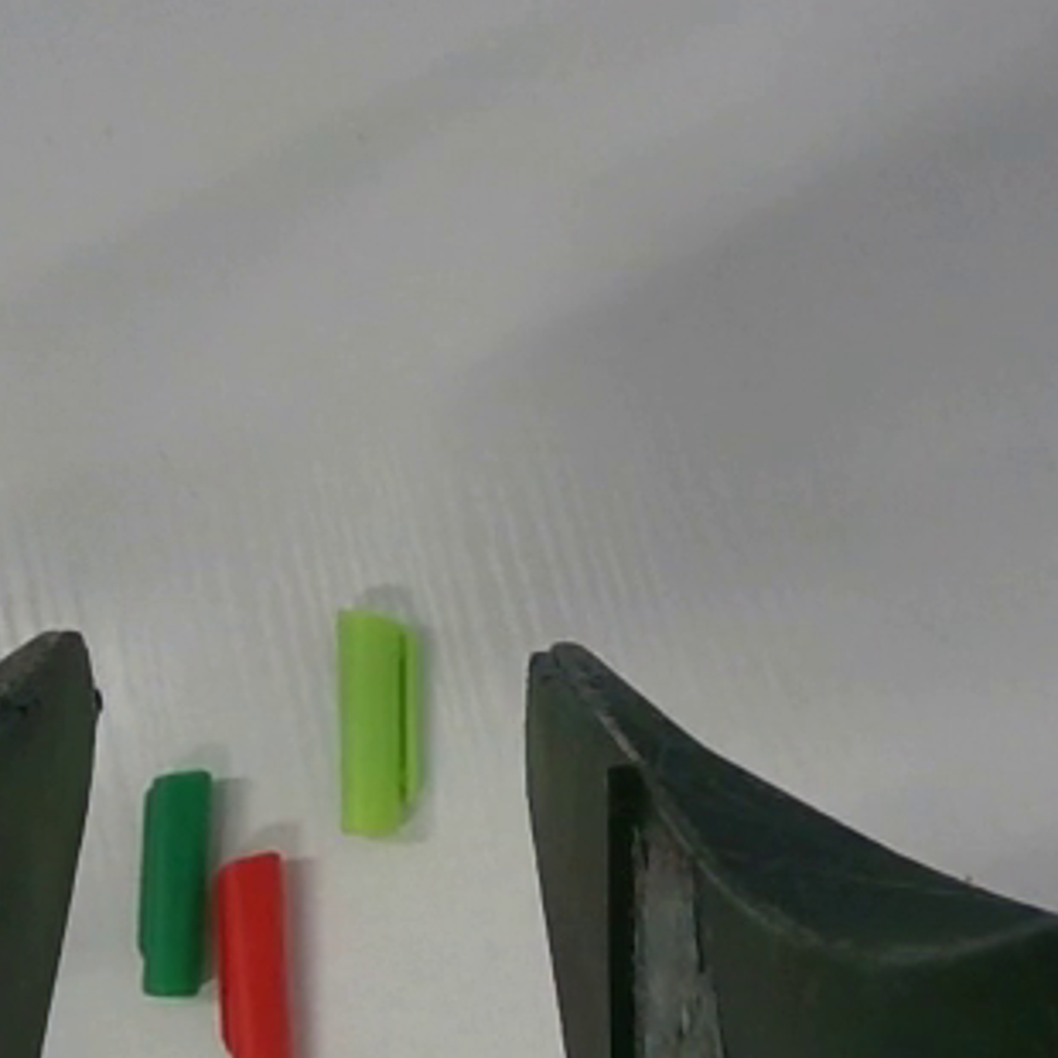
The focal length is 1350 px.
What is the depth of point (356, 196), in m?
0.285
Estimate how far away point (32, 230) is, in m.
0.306
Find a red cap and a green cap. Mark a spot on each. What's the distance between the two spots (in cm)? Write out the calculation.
Red cap: pixel (247, 889), depth ≈ 24.8 cm
Green cap: pixel (179, 803), depth ≈ 25.6 cm
Difference across the image ≈ 2.0 cm
Depth difference = 25.6 - 24.8 = 0.8 cm
Straight-line distance = √(difference across the image² + depth difference²) = √(2.0² + 0.8²) = 2.2 cm
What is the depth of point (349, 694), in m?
0.252
